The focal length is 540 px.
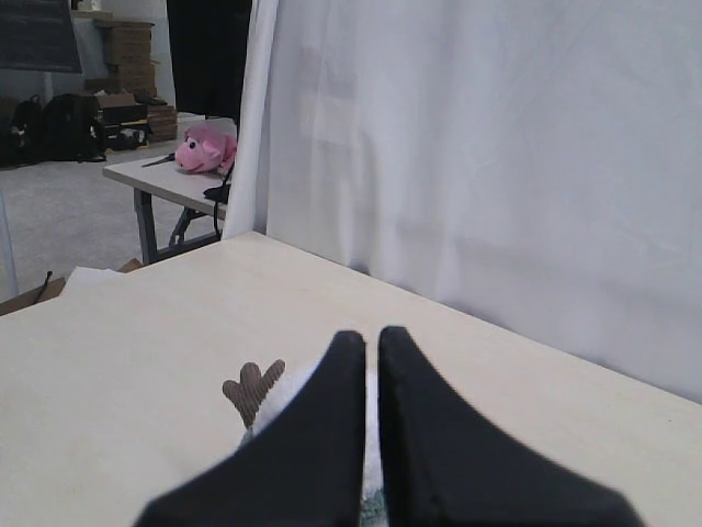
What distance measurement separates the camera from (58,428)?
55.9cm

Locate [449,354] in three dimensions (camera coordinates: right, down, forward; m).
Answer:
(0.135, 0.152, 0.734)

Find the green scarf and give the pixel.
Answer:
[373,508]

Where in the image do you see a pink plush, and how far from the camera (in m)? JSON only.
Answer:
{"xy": [203, 148], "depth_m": 1.264}

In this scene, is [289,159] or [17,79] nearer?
[289,159]

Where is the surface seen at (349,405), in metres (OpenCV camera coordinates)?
(0.000, 0.025, 0.083)

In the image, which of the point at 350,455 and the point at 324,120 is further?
the point at 324,120

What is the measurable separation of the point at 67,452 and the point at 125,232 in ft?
7.489

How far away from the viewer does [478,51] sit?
0.718 m

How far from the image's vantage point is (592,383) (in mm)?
702

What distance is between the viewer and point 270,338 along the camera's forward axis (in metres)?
0.732

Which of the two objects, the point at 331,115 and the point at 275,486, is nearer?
the point at 275,486

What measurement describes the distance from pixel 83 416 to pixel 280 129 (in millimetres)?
537

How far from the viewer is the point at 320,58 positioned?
0.841 m

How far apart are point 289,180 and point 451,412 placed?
2.921 feet

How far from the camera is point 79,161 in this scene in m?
3.573

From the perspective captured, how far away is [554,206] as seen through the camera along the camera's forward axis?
2.367ft

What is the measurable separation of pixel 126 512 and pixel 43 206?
2.788m

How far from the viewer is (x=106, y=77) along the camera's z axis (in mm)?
3584
